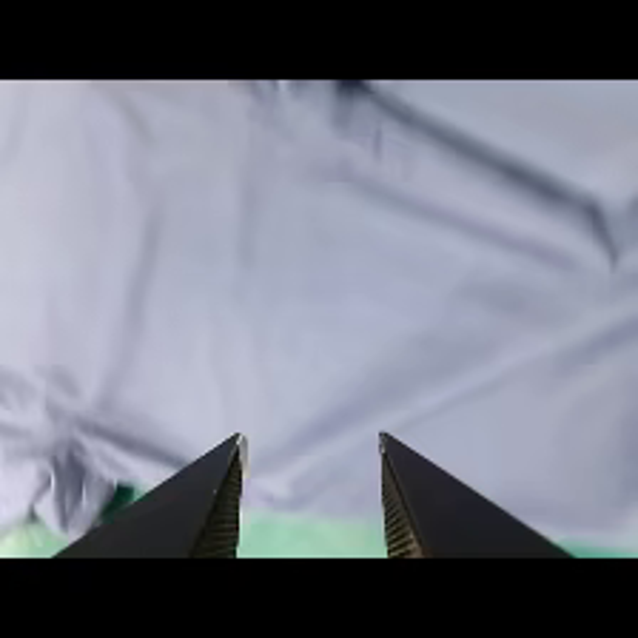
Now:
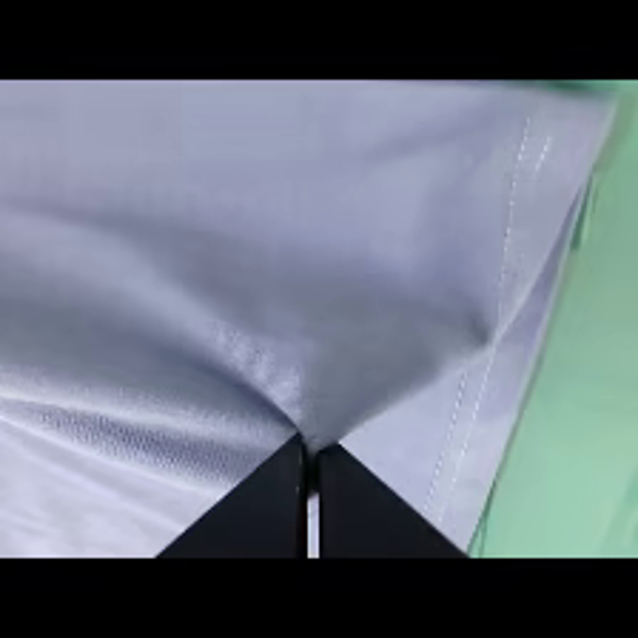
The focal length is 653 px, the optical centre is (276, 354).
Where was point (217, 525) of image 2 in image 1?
on the gripper
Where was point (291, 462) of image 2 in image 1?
on the gripper
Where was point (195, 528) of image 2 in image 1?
on the gripper
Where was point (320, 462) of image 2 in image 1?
on the gripper
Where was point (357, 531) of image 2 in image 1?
on the gripper
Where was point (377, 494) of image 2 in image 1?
on the gripper
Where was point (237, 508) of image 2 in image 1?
on the gripper
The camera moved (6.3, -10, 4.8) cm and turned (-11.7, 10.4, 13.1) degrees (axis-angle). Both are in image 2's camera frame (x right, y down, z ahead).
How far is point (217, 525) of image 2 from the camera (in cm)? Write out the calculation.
Same point in image 1: it moves with the camera, so can't triangulate
Depth by eye ≈ 11.5 cm
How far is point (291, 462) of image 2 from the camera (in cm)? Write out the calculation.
Same point in image 1: it moves with the camera, so can't triangulate
Depth by eye ≈ 14.6 cm
